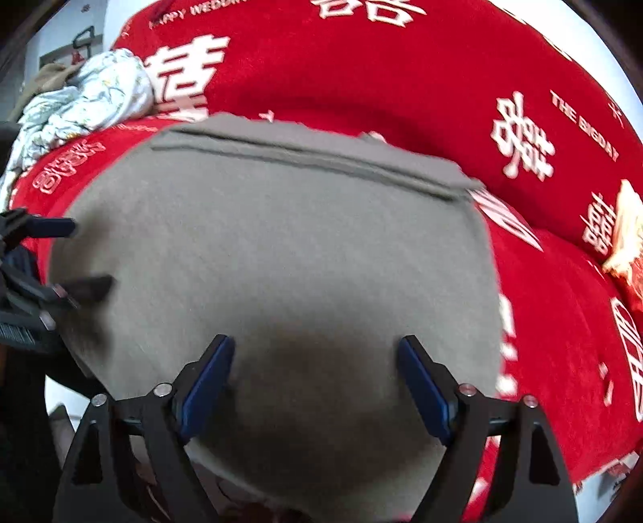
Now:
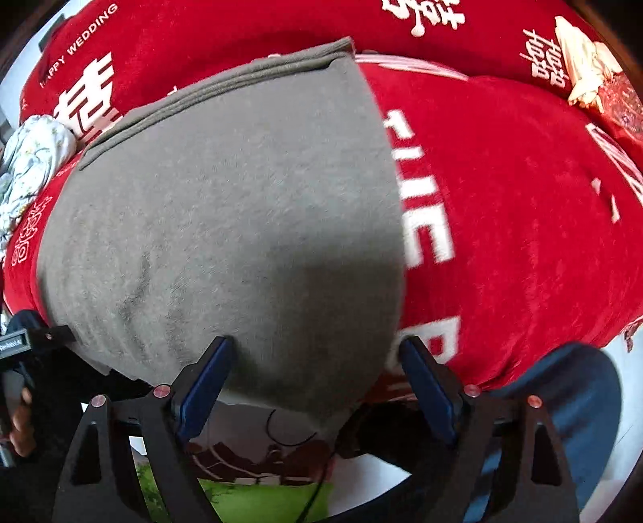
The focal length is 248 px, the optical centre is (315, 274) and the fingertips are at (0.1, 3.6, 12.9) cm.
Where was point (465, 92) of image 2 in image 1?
[539, 264]
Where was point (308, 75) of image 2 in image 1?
[436, 202]
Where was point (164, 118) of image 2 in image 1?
[281, 163]
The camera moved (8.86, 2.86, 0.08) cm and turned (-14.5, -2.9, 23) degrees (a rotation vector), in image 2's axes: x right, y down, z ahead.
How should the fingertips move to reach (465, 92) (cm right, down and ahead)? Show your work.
In image 1: (539, 264)
Lens distortion: too large to triangulate
Depth ≈ 15.6 cm
Right of the camera ≈ 14.6 cm
Down from the camera ≈ -17.7 cm
From the fingertips = (right, down, depth) − fingertips = (14.6, -17.7, 15.6) − (0.1, 3.6, 12.9) = (14.5, -21.3, 2.7) cm
Between the fingers? no
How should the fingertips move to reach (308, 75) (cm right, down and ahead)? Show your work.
In image 1: (436, 202)
Lens distortion: too large to triangulate
Depth ≈ 17.2 cm
Right of the camera ≈ -0.7 cm
Down from the camera ≈ -18.2 cm
From the fingertips = (right, down, depth) − fingertips = (-0.7, -18.2, 17.2) − (0.1, 3.6, 12.9) = (-0.8, -21.8, 4.3) cm
Between the fingers? no
